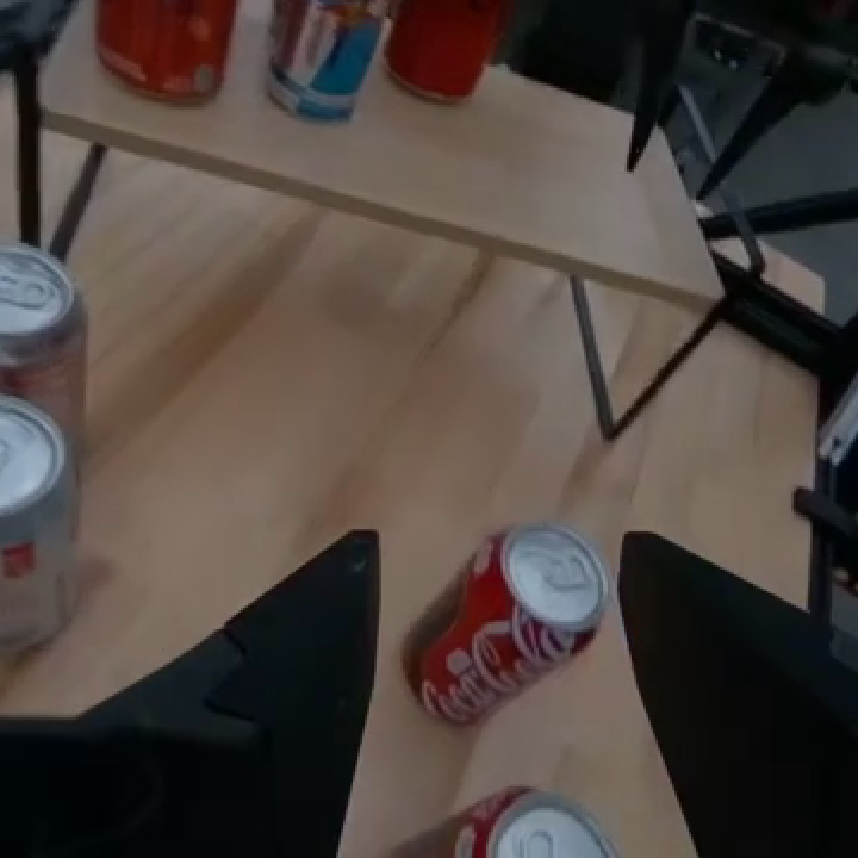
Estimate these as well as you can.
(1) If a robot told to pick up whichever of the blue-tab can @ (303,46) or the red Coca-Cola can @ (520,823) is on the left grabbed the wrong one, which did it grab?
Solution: the red Coca-Cola can
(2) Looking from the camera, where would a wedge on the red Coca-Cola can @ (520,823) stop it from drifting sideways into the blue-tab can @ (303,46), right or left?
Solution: left
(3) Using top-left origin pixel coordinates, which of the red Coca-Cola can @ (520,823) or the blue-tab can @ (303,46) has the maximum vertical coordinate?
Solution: the red Coca-Cola can
